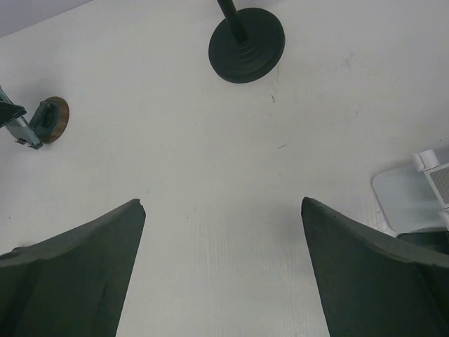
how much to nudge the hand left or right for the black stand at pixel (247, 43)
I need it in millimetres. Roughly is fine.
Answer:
32 to the right
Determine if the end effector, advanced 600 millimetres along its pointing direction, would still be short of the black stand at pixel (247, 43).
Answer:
No
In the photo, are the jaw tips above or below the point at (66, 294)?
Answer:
Above
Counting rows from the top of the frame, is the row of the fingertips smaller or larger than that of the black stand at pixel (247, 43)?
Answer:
Larger
